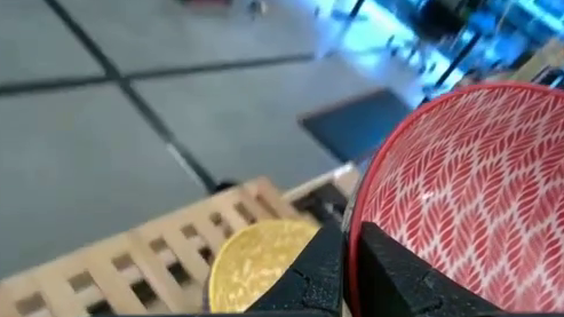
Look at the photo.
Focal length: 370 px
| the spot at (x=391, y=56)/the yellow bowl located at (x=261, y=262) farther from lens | The spot at (x=391, y=56). |
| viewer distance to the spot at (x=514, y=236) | 5.9 inches. |
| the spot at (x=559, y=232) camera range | 5.9 inches. |
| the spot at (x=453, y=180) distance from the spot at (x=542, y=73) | 99.0 inches. |
